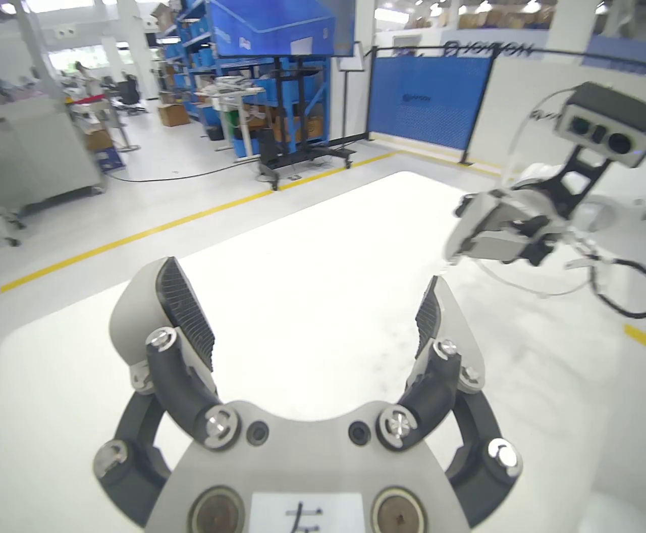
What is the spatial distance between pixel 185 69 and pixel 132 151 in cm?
177.7

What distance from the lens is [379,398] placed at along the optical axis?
0.27m

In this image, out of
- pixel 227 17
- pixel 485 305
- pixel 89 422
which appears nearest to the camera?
pixel 89 422

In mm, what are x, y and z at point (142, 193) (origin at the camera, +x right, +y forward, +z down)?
(-1628, 2228, -710)

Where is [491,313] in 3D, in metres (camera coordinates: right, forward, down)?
(0.268, 0.353, 0.068)

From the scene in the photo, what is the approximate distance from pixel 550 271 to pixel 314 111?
10.513ft

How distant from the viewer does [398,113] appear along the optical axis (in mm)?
3224

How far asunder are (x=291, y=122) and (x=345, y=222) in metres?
2.66

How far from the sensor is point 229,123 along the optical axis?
9.187 feet

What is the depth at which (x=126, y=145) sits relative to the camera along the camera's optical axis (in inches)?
129.68

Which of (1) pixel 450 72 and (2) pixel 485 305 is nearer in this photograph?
(2) pixel 485 305

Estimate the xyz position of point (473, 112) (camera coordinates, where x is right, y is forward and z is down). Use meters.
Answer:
(1.803, 2.598, -1.750)

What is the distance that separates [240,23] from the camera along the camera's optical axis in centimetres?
158.7

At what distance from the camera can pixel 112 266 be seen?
57.88 inches

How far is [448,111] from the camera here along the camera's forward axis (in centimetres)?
277.7

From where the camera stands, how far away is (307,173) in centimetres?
258.3

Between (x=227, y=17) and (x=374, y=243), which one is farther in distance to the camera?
(x=227, y=17)

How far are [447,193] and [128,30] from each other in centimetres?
728.8

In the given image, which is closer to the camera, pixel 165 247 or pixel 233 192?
pixel 165 247

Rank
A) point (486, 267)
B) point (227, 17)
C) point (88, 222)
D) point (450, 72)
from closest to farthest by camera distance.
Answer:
1. point (486, 267)
2. point (227, 17)
3. point (88, 222)
4. point (450, 72)

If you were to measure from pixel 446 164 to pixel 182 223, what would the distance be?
9.773 ft

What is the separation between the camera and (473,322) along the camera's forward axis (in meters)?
0.34

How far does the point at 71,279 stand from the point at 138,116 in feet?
17.56
